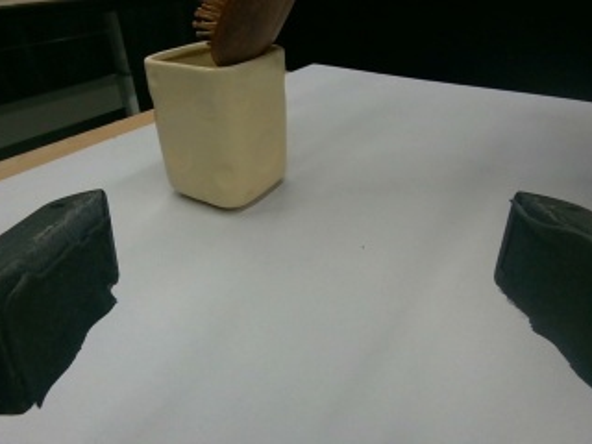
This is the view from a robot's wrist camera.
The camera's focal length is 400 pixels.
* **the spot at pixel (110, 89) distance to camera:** 172.0cm
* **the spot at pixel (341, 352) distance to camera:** 20.3cm
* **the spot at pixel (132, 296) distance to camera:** 23.3cm
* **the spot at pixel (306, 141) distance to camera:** 42.4cm
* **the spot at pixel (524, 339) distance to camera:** 21.1cm
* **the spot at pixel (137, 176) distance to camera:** 36.2cm
